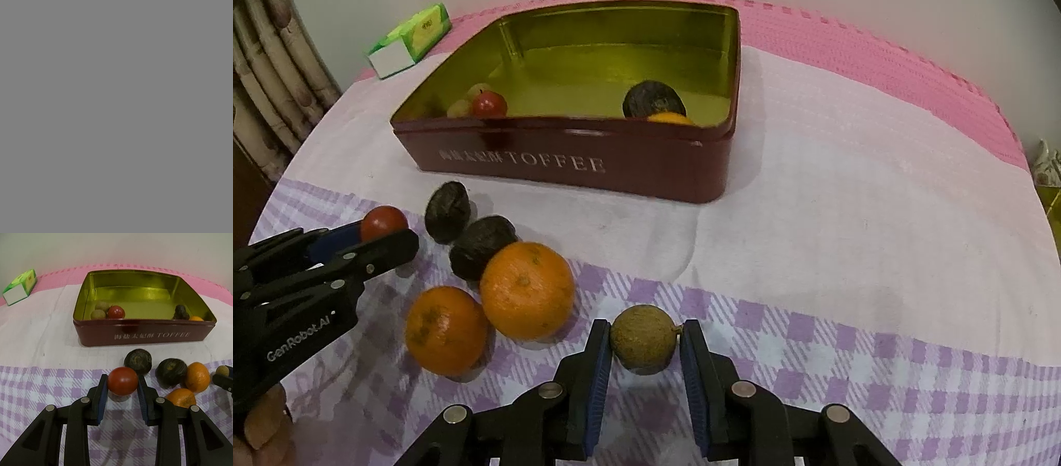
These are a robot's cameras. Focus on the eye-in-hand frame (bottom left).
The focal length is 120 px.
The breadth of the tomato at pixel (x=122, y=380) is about 1.1 inches.
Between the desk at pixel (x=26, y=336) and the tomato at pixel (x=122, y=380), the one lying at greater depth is the desk.
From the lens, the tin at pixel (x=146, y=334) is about 6.3 inches away.
